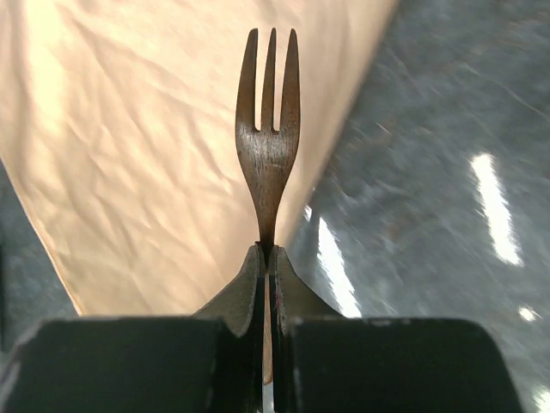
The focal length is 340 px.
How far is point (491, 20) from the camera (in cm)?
13.9
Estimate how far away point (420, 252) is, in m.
0.173
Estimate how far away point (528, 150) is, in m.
0.146
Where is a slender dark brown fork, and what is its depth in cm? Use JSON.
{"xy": [266, 151], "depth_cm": 12.4}
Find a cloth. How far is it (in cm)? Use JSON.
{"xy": [119, 89], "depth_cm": 21.2}
